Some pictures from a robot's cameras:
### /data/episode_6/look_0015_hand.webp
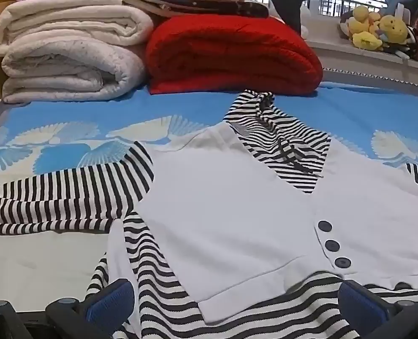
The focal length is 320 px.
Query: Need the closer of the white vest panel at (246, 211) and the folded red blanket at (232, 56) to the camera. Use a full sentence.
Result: Depth-wise, of the white vest panel at (246, 211) and the folded red blanket at (232, 56), the nearer is the white vest panel.
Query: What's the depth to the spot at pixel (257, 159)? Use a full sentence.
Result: Seen from the camera, the spot at pixel (257, 159) lies at a depth of 59.8 cm.
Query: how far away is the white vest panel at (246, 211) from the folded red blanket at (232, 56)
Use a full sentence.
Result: The distance separating the folded red blanket at (232, 56) and the white vest panel at (246, 211) is roughly 67.3 cm.
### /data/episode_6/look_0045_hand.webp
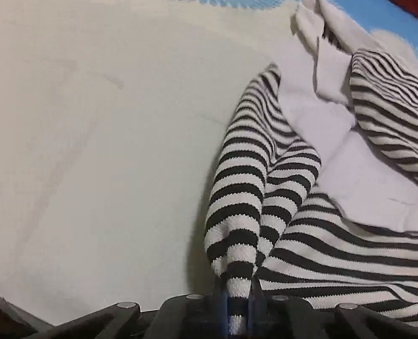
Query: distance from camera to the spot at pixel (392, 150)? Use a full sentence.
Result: The camera depth at the spot at pixel (392, 150) is 29.7 cm.
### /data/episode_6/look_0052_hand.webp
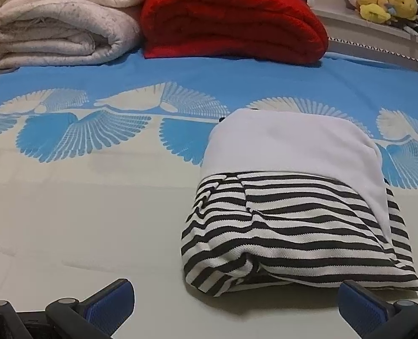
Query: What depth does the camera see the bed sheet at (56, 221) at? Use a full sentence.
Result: From the lens, the bed sheet at (56, 221) is about 37.3 cm away.
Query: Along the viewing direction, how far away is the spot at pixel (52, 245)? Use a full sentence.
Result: Along the camera's viewing axis, the spot at pixel (52, 245) is 34.0 cm out.
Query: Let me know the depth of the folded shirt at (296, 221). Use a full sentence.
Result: From the viewpoint of this photo, the folded shirt at (296, 221) is 28.2 cm away.
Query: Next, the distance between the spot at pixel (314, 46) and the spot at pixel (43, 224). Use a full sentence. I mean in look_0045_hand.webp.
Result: Measured in 3D, the distance from the spot at pixel (314, 46) to the spot at pixel (43, 224) is 38.7 cm.
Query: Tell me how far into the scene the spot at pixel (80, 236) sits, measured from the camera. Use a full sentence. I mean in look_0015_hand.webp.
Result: Along the camera's viewing axis, the spot at pixel (80, 236) is 40.3 cm out.
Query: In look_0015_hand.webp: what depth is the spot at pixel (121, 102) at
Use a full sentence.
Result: The estimated depth of the spot at pixel (121, 102) from the camera is 94.8 cm.
